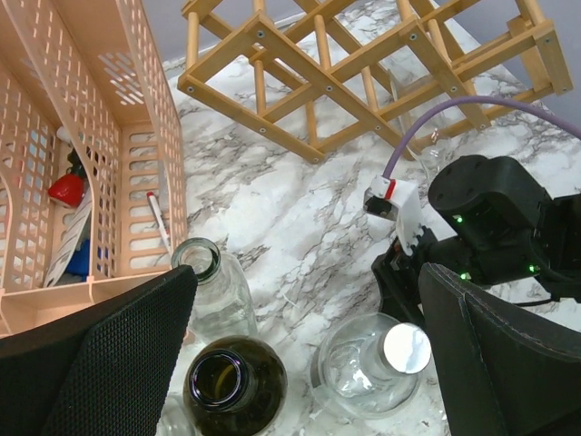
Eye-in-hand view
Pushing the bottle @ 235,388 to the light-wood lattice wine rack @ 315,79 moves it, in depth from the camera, farther
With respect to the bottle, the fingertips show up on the right side of the frame.
